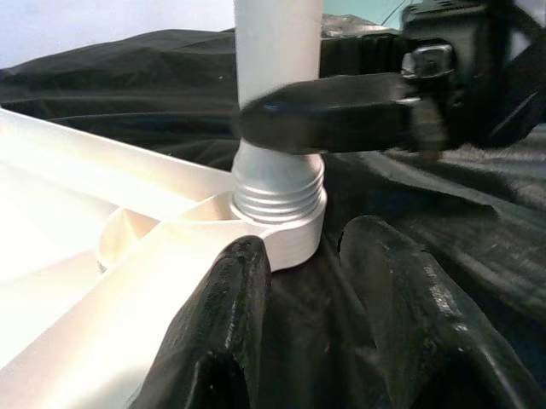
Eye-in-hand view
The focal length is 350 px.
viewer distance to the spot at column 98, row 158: 202 millimetres
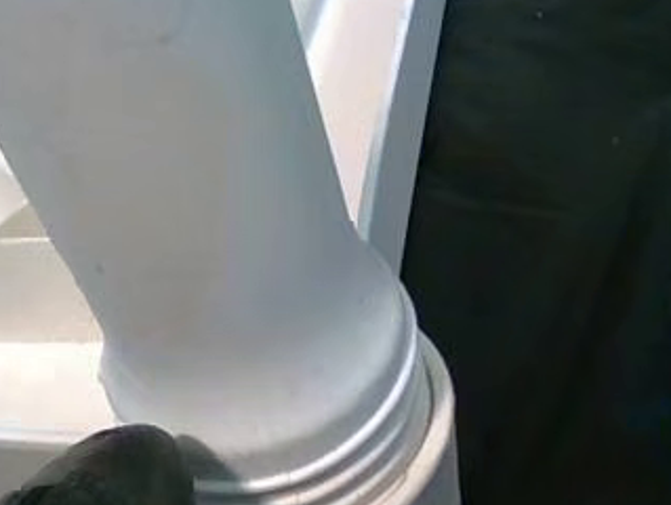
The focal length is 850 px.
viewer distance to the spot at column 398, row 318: 114 millimetres
